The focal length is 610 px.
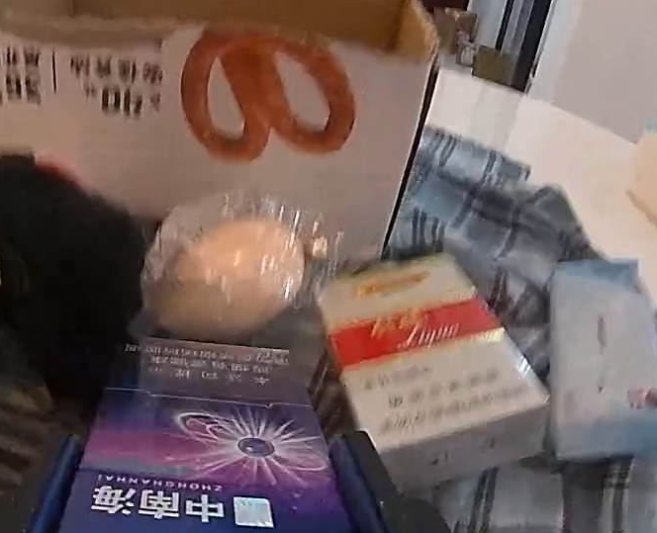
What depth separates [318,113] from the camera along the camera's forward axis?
0.23 m

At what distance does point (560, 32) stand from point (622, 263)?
160.3 cm

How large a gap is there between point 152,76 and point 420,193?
0.17 m

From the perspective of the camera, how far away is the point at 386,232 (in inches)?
10.11

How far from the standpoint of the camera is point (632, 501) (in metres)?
0.19

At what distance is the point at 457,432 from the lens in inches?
6.37

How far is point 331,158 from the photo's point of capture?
0.785 ft

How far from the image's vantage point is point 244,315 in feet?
0.67

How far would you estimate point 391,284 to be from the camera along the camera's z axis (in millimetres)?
225

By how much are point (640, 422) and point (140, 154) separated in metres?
0.22

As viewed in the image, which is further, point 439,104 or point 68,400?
point 439,104

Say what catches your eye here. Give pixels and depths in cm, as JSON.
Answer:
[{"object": "open cardboard box", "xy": [202, 91], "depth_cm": 22.9}, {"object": "wrapped bun", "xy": [232, 269], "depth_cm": 20.2}, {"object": "red-and-white cigarette pack", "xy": [428, 359], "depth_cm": 18.6}, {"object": "dark blue cigarette pack", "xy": [213, 489], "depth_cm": 10.0}]

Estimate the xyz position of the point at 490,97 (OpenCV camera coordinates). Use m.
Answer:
(0.156, -0.156, 0.543)

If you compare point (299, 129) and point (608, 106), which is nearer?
point (299, 129)

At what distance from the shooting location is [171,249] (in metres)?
0.20

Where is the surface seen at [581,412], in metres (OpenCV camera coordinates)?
(0.087, 0.047, 0.188)

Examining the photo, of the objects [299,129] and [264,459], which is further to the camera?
[299,129]
